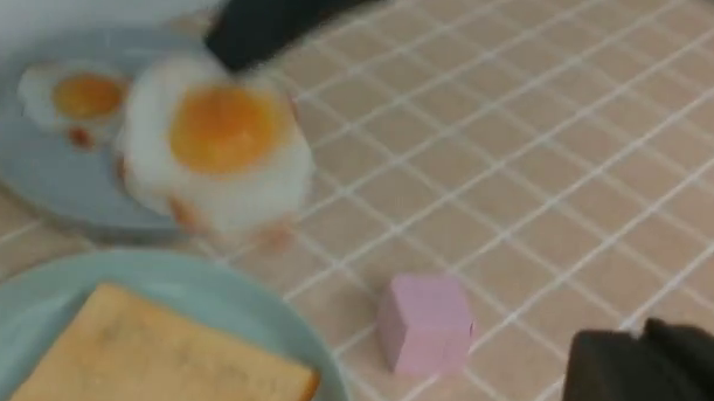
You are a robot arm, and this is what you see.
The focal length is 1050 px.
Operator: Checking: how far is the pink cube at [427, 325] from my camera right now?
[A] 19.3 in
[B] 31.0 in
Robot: A
